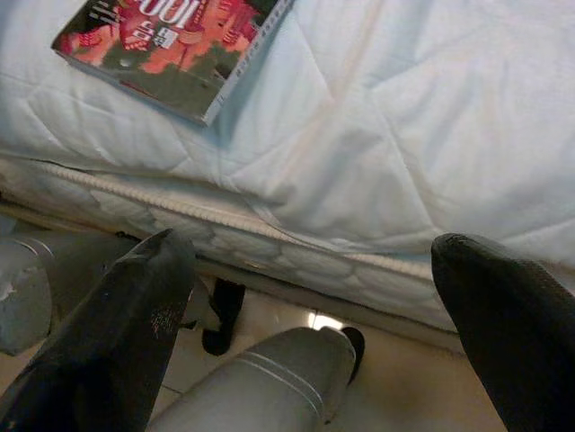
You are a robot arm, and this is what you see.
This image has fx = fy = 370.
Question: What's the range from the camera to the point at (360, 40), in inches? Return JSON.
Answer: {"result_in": 8.3}

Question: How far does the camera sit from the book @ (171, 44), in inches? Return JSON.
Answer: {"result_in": 9.2}

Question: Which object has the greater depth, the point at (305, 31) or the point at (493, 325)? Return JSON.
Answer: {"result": "point at (305, 31)"}

